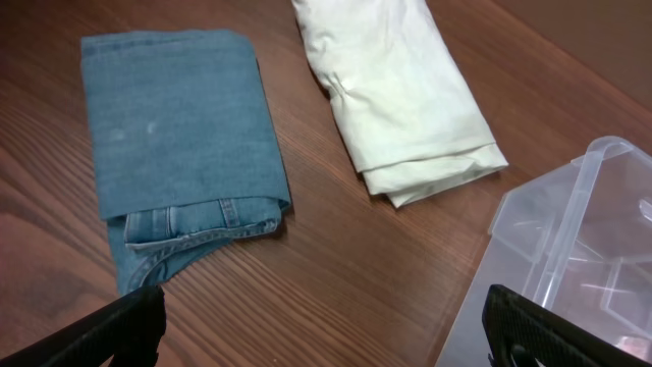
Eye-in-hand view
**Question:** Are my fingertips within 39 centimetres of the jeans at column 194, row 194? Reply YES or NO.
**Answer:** YES

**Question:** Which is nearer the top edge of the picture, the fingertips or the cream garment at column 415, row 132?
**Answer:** The cream garment at column 415, row 132

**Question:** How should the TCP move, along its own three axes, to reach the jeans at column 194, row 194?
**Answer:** Left: 0.123 metres / down: 0.071 metres / forward: 0.200 metres

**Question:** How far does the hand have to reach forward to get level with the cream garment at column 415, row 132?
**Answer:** ~0.288 metres

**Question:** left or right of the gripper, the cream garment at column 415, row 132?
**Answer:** Right

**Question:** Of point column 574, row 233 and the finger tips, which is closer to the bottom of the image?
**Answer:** The finger tips

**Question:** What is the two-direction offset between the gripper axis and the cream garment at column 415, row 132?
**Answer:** Right: 0.099 metres / down: 0.038 metres

